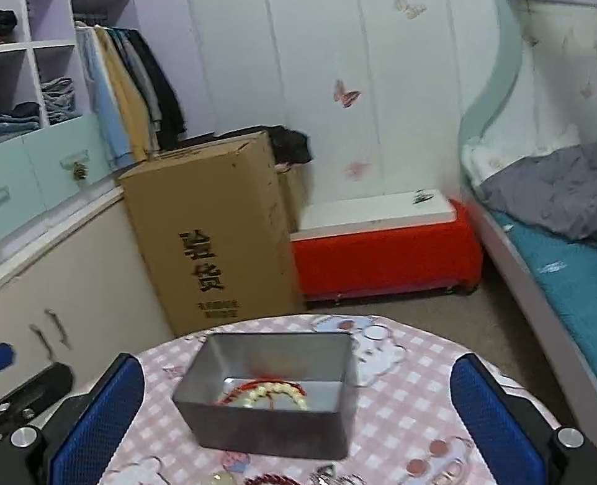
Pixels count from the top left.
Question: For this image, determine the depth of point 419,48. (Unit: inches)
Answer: about 57.6 inches

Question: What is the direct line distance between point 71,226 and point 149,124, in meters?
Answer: about 0.584 meters

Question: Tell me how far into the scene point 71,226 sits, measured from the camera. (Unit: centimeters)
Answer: about 93.8 centimeters

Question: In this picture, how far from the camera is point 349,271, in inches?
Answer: about 61.2 inches

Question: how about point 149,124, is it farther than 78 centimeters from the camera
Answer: yes

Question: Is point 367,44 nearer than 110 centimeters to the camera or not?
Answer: no

